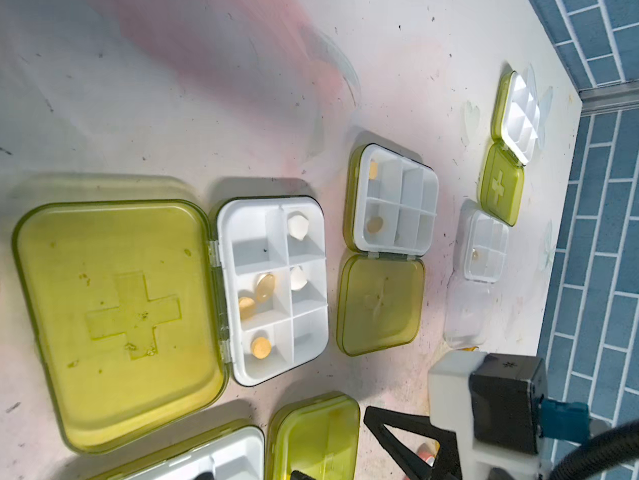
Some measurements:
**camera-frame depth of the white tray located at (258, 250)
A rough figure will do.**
18 cm

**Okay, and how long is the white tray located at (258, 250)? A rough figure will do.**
9 cm

